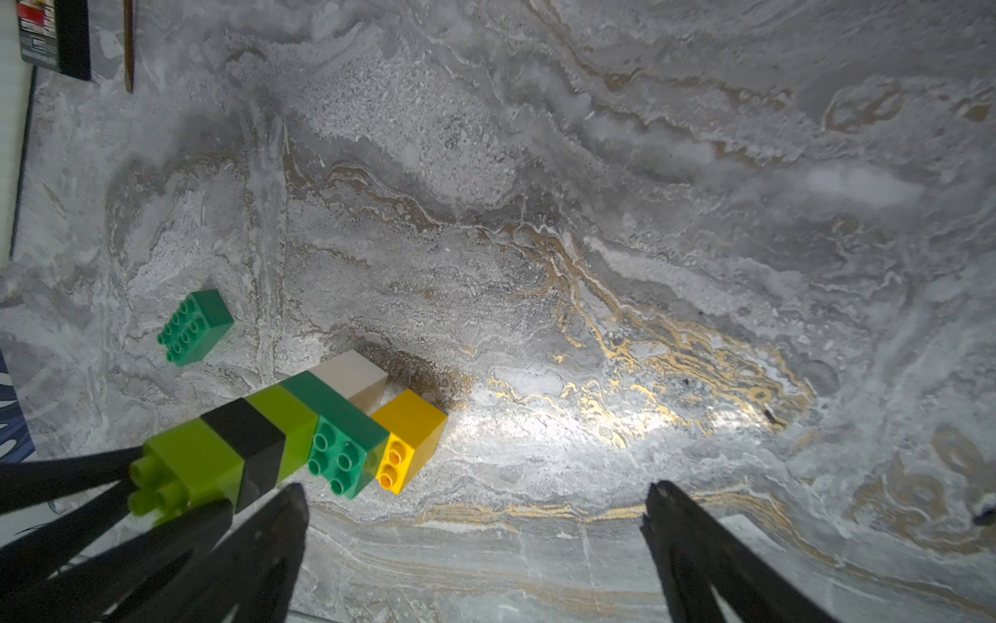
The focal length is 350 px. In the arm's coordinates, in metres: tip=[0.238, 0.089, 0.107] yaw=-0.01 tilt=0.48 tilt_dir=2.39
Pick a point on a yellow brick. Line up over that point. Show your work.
Yellow brick: pixel (413, 420)
Spot straight below the gripper: (552, 378)
Gap right in the picture ~ -0.076 m
Gap up in the picture ~ -0.028 m
Picture right, in the arm's axes = (cos(yaw), sin(yaw)) = (cos(-0.01), sin(-0.01)) = (1.000, -0.010)
Picture up, in the arm's axes = (-sin(yaw), cos(yaw)) = (0.010, 1.000)
Move = gap right * picture right + gap up * picture up = -0.076 * (1.000, -0.010) + (-0.028) * (0.010, 1.000) = (-0.076, -0.027) m
Goal = tip + move = (0.238, 0.089) + (-0.076, -0.027) = (0.162, 0.062) m
Distance to move = sqrt((-0.076)**2 + (-0.027)**2) = 0.081 m
Lined up already (within 0.02 m)? 0.081 >= 0.02, so no
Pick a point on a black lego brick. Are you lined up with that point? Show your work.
Black lego brick: pixel (247, 431)
Spot straight below the gripper: (552, 378)
Gap right in the picture ~ -0.125 m
Gap up in the picture ~ -0.014 m
Picture right, in the arm's axes = (cos(yaw), sin(yaw)) = (cos(-0.01), sin(-0.01)) = (1.000, -0.010)
Picture up, in the arm's axes = (-sin(yaw), cos(yaw)) = (0.010, 1.000)
Move = gap right * picture right + gap up * picture up = -0.125 * (1.000, -0.010) + (-0.014) * (0.010, 1.000) = (-0.125, -0.013) m
Goal = tip + move = (0.238, 0.089) + (-0.125, -0.013) = (0.113, 0.076) m
Distance to move = sqrt((-0.125)**2 + (-0.013)**2) = 0.126 m
Lined up (within 0.02 m)? 0.126 >= 0.02, so no
